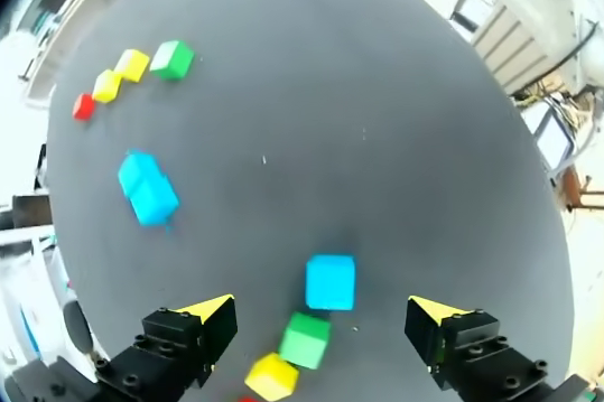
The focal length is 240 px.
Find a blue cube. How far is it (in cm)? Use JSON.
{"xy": [331, 280], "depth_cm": 14.5}
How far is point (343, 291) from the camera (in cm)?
14.4
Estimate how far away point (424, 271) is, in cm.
16.5
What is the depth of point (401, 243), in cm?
16.6
